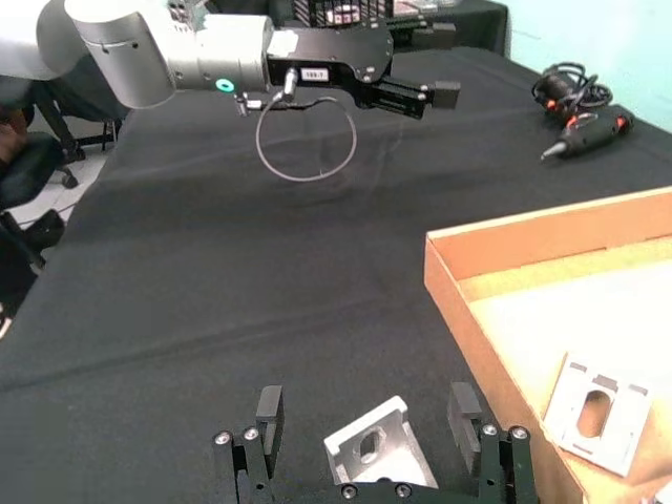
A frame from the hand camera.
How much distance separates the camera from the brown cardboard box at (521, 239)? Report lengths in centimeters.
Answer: 26.7 cm
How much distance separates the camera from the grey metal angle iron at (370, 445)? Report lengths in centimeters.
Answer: 17.5 cm
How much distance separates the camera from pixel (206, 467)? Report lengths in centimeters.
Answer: 19.4 cm
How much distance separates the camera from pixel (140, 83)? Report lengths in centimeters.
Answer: 33.8 cm
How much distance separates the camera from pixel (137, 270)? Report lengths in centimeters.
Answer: 31.5 cm
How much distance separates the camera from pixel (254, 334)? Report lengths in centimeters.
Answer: 25.6 cm
